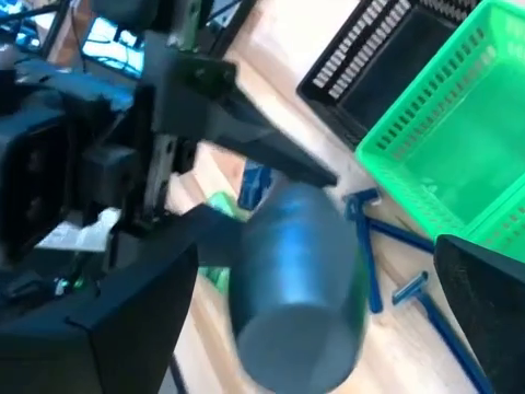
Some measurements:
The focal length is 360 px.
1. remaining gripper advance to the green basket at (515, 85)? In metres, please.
0.197
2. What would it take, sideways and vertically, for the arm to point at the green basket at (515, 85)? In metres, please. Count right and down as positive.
[0.166, -0.040]
